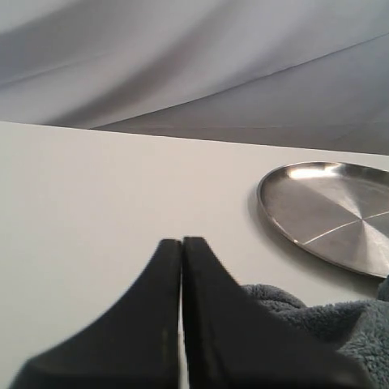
Sideways distance, fingertips to the plate near (351, 215)?
[a] 21.1cm left [b] 21.1cm right
=> [b]
The plate near (351, 215): how far in front of the fingers, along the direction the hand points?
[a] 50.3cm [b] 34.9cm
=> [b]
